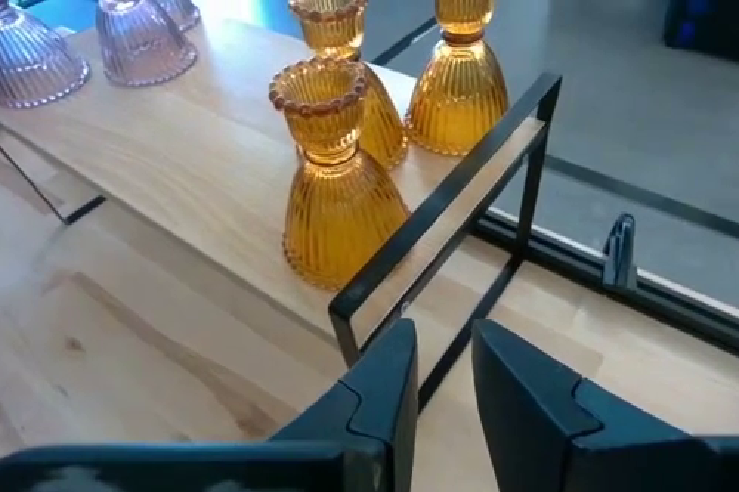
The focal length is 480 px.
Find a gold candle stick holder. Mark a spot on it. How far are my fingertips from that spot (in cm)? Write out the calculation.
Where the fingertips would meet: pixel (456, 344), depth ≈ 10.9 cm
Gold candle stick holder: pixel (461, 98), depth ≈ 27.9 cm
Ahead = object depth - fingertip depth = 27.9 - 10.9 = 17.0 cm
Right of the fingertips ≈ 2.0 cm
Down from the fingertips ≈ -11.4 cm
Straight-line distance = sqrt(ahead^2 + right^2 + down^2) = sqrt(17.0^2 + 2.0^2 + (-11.4)^2) = 20.6 cm
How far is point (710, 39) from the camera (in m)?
2.112
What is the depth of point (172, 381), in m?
0.366
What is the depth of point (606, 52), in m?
2.228
